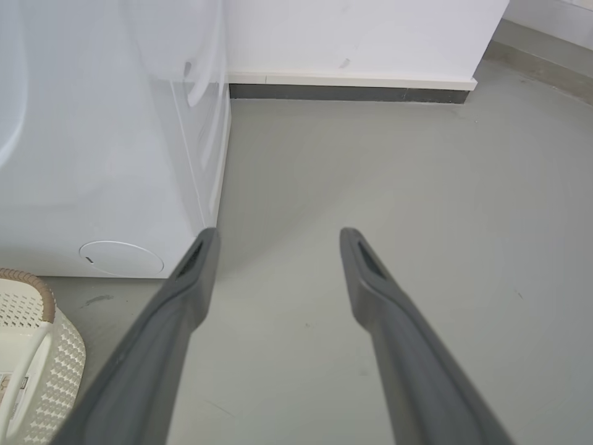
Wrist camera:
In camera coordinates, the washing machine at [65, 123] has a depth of 24 centimeters.
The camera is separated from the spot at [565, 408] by 45 centimeters.
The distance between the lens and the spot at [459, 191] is 70 centimeters.
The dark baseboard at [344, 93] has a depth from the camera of 86 centimeters.
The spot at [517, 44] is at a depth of 109 centimeters.
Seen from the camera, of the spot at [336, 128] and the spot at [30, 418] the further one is the spot at [336, 128].
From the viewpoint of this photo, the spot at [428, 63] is 82 centimeters away.
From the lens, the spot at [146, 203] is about 33 centimeters away.
